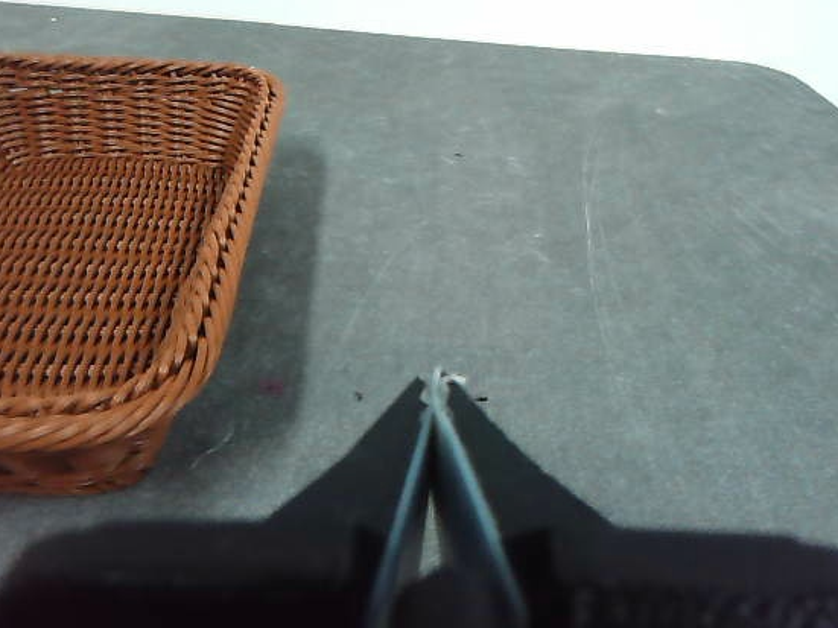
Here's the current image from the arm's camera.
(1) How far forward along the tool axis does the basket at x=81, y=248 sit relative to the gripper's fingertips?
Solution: around 20.4 centimetres
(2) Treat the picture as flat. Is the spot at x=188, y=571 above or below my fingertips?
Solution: below
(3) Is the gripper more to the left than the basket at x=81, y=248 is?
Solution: nope
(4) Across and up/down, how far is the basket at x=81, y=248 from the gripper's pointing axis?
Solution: left: 17.7 centimetres, down: 4.5 centimetres
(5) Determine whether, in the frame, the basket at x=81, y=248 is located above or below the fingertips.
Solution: above
